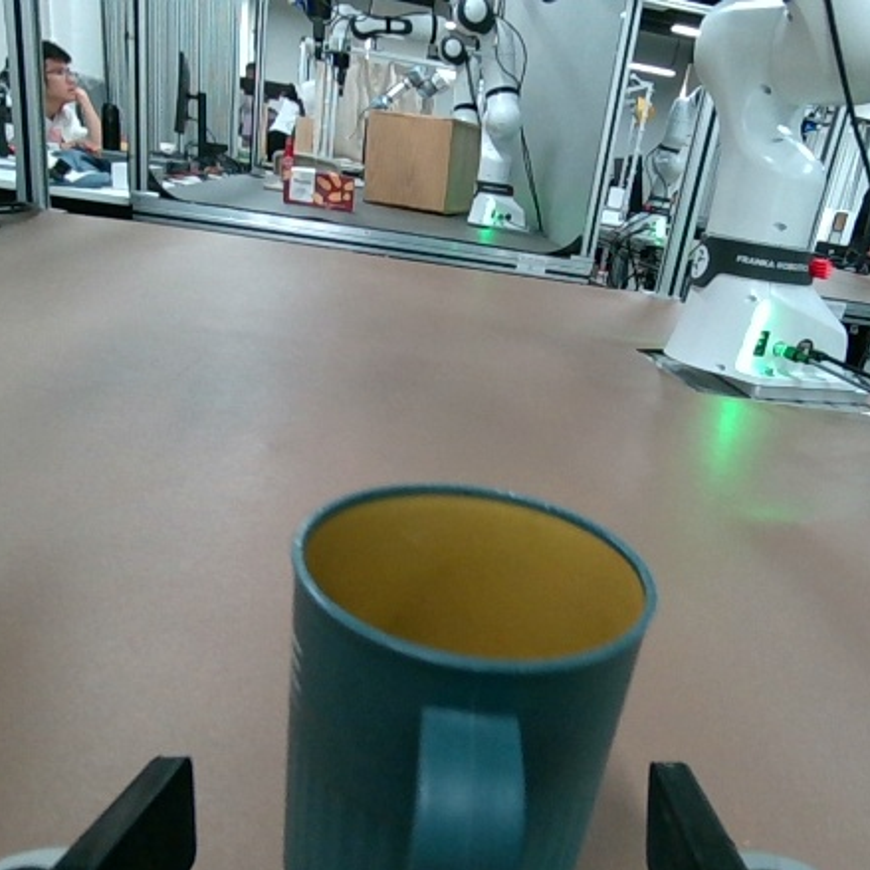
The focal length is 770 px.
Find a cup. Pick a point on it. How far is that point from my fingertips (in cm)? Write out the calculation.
Where the fingertips would meet: pixel (424, 774), depth: about 16.4 cm
Cup: pixel (472, 619), depth: about 21.1 cm
Forward = object depth - fingertip depth = 21.1 - 16.4 = 4.7 cm
Right of the fingertips: about 1.0 cm
Down from the fingertips: about -2.5 cm
Total distance = sqrt(forward^2 + right^2 + down^2) = sqrt(4.7^2 + 1.0^2 + (-2.5)^2) = 5.4 cm
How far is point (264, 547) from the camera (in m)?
0.355
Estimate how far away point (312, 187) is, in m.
2.313
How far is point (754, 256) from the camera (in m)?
0.773
